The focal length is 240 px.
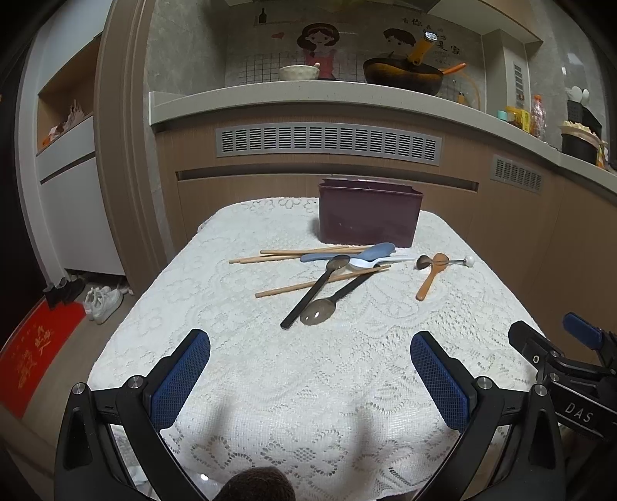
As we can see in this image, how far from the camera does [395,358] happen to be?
218 millimetres

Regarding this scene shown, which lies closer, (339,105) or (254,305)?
(254,305)

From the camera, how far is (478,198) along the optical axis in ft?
1.869

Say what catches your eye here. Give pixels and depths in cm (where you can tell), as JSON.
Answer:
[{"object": "white spoon", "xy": [370, 263], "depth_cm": 37.0}, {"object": "white lace cloth", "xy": [308, 365]}, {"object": "wooden spoon", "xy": [430, 278], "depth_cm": 33.7}, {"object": "kitchen counter", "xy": [308, 96], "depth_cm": 45.9}, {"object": "wok", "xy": [401, 75], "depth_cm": 55.2}, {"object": "dark purple box", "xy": [370, 215], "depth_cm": 40.2}]

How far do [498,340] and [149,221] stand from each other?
0.798 metres

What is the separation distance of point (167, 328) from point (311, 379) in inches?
7.13

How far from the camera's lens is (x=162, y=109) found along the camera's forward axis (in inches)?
18.14

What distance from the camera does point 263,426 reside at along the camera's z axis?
159 millimetres

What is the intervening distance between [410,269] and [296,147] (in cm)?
40.2

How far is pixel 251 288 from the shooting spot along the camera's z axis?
320mm

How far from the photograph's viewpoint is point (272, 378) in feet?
0.662

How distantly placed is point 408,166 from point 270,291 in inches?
19.21

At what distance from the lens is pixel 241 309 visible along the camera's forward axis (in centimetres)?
28.2

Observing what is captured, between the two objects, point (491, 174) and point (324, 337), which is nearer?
point (324, 337)

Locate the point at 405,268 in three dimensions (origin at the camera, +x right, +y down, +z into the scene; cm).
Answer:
(15.8, 1.3, 36.6)

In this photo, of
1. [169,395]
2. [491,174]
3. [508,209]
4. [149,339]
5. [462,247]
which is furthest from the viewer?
[508,209]

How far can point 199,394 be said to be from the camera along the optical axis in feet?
0.585

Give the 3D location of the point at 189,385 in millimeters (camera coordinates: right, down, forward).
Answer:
(-51, 54, 82)
